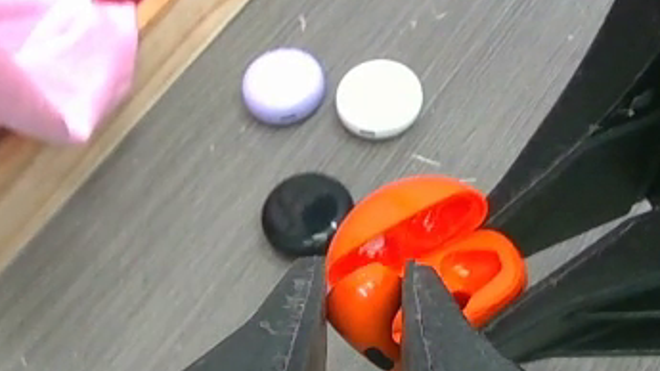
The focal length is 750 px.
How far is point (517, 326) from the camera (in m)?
0.196
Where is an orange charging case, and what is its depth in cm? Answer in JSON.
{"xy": [425, 218], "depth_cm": 19.2}
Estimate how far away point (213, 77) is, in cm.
46.8
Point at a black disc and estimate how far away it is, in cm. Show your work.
Position in the image: (305, 209)
Opposite edges: (281, 250), (324, 176)
Size in pixels = √((324 - 281)² + (250 - 176)²) = 86 px
Actual size ≈ 4.5 cm
Distance from the camera = focal length × actual size / size in pixels = 750 × 4.5 / 86 = 39.2 cm
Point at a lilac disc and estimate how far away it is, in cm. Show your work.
Position in the image: (284, 79)
Opposite edges: (242, 87), (324, 87)
Size in pixels = 324 - 242 = 82 px
Actual size ≈ 4.8 cm
Distance from the camera = focal length × actual size / size in pixels = 750 × 4.8 / 82 = 43.9 cm
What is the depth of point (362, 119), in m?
0.418
